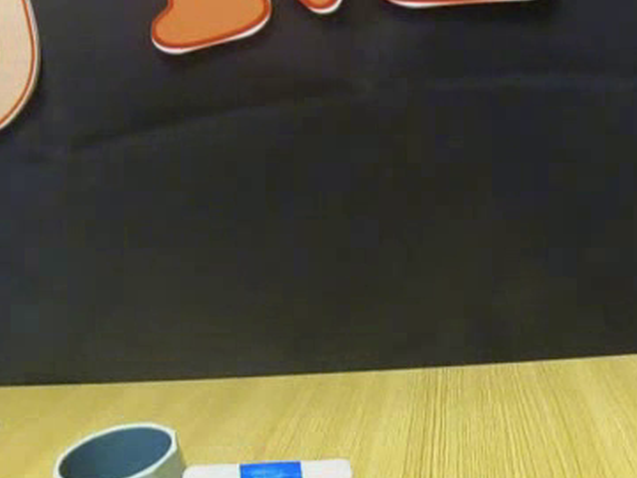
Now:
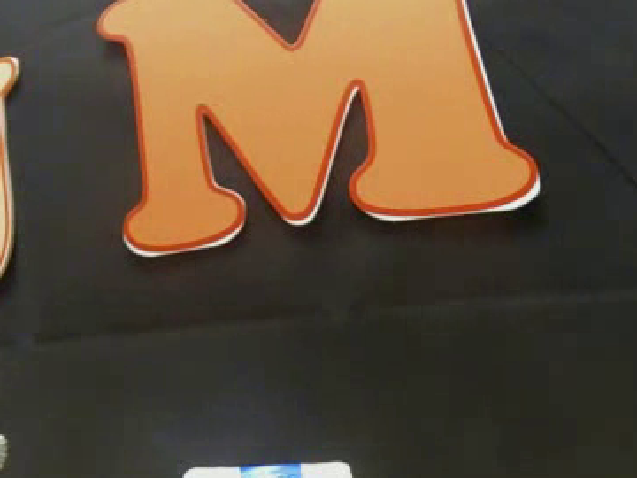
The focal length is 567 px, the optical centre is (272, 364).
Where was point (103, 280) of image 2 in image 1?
[132, 85]
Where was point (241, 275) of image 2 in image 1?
[270, 62]
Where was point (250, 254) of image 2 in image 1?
[278, 43]
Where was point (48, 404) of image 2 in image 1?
[84, 210]
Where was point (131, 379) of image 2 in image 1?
[169, 177]
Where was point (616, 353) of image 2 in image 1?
out of view
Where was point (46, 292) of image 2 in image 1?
[77, 104]
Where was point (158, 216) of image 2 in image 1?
[184, 18]
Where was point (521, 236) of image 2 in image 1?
[541, 24]
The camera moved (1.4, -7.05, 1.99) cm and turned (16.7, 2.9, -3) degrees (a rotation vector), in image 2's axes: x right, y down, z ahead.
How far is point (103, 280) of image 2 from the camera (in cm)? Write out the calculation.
Same point in image 1: (132, 85)
Lens distortion: too large to triangulate
Estimated depth ≈ 50.6 cm
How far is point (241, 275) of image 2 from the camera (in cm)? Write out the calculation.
Same point in image 1: (270, 62)
Lens distortion: too large to triangulate
Estimated depth ≈ 46.7 cm
